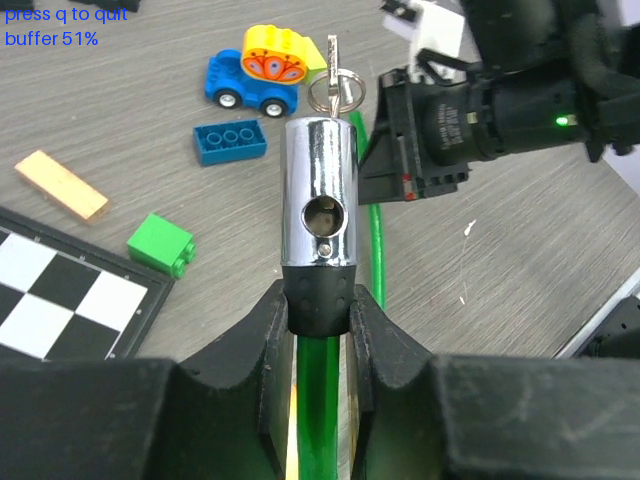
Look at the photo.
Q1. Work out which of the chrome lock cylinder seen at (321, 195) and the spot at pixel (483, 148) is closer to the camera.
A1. The chrome lock cylinder seen at (321, 195).

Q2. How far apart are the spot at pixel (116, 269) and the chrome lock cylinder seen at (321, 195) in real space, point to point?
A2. Roughly 26.6 cm.

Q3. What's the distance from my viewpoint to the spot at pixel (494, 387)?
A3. Roughly 3.4 cm.

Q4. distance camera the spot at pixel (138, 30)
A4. Roughly 46.9 cm.

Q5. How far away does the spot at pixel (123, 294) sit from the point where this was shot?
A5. Roughly 31.9 cm.

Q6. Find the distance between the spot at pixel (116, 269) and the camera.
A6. Roughly 32.6 cm.

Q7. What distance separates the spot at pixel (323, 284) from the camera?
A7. Roughly 11.5 cm.

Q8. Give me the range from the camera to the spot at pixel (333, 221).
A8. Roughly 11.6 cm.

